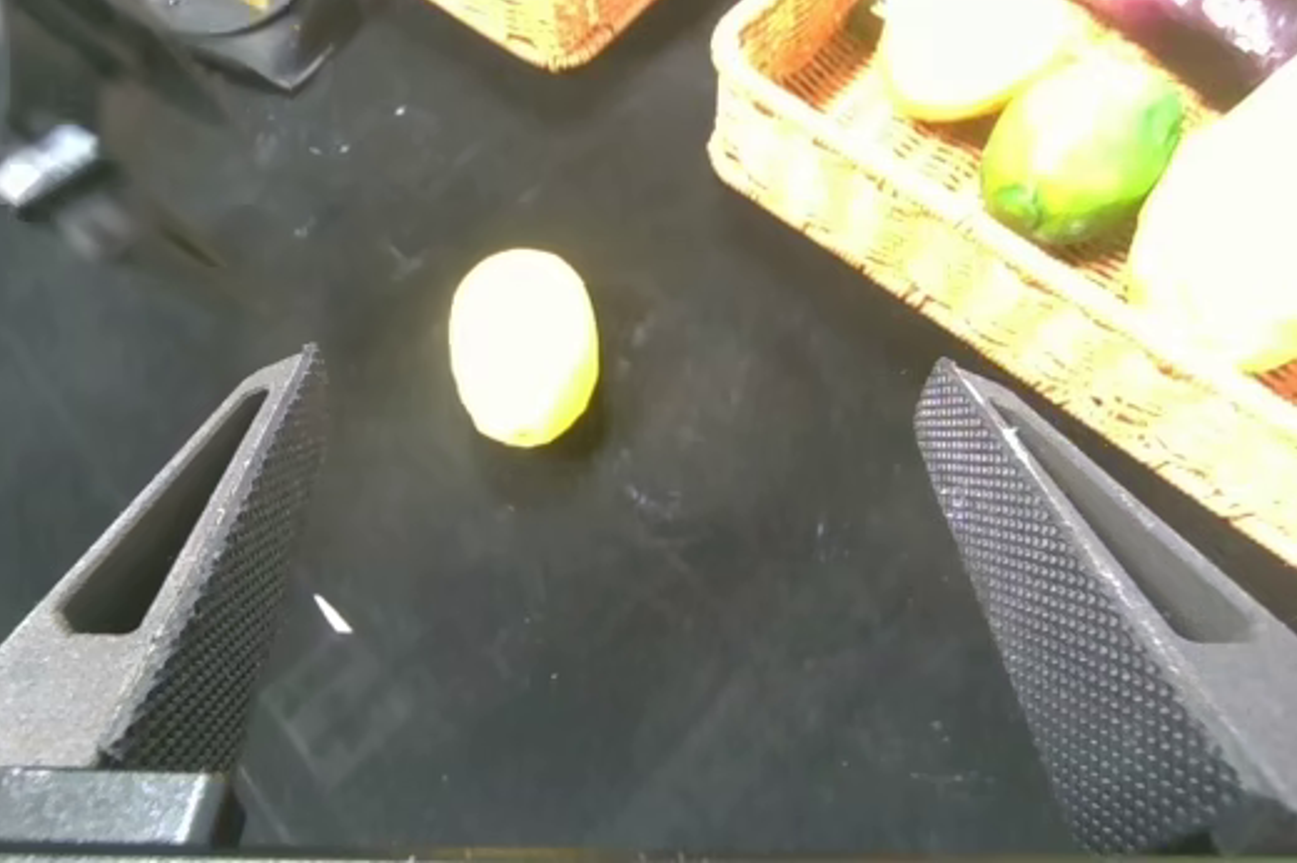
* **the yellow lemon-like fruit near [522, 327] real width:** 5.9 cm.
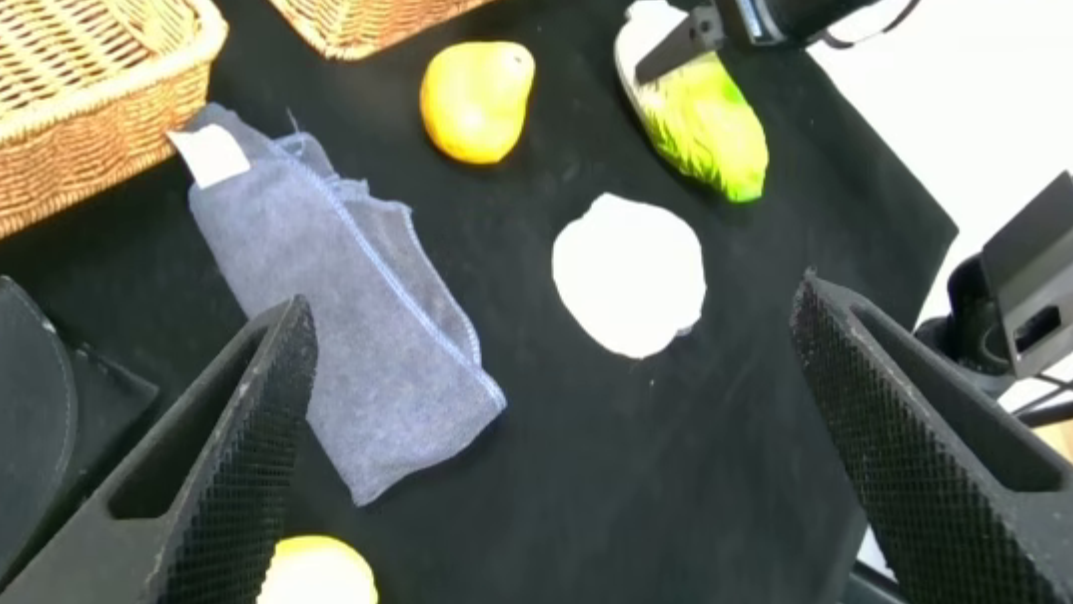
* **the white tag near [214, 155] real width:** 2.3 cm.
